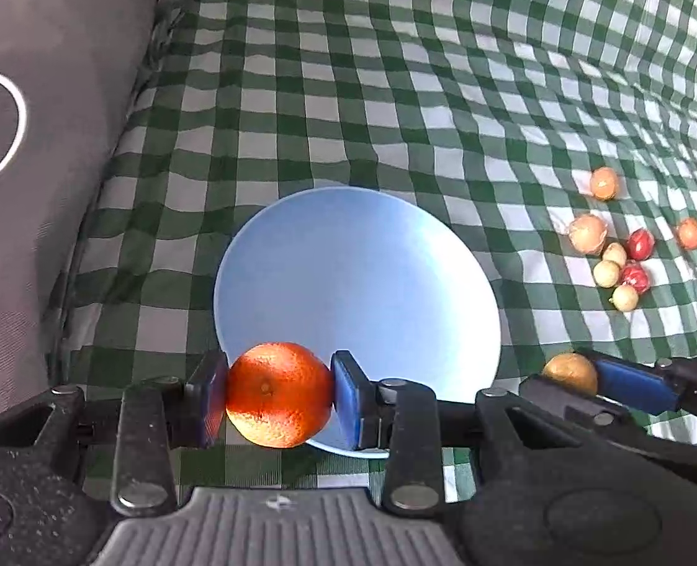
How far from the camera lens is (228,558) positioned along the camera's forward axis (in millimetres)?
49

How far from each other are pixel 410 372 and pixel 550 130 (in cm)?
36.1

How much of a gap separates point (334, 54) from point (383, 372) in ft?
1.18

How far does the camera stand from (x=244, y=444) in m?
0.26

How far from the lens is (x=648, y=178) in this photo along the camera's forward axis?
1.649 ft

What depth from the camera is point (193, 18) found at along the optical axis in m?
0.45

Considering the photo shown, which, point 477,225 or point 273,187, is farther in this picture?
point 477,225

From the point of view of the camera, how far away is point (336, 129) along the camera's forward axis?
41.4 centimetres

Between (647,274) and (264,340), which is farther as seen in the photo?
(647,274)

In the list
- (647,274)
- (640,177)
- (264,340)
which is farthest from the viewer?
(640,177)

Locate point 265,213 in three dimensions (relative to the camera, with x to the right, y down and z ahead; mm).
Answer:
(-58, -48, 316)

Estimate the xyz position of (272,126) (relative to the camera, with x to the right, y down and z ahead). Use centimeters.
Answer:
(-6.7, -14.1, 39.4)

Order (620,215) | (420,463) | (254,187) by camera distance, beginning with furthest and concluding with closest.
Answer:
(620,215), (254,187), (420,463)

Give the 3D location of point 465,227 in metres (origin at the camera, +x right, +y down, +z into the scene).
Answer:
(0.103, -0.047, 0.394)

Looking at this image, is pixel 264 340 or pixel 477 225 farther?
pixel 477 225

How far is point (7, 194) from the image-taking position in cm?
17.7

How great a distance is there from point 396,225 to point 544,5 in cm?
48.6

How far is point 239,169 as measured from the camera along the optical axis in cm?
36.1

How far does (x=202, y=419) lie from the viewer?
0.10m

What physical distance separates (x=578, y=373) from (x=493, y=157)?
0.33m

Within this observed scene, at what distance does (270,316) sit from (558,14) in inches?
24.44

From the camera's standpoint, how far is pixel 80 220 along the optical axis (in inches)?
10.70

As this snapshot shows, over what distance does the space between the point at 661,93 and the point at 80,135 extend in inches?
33.83
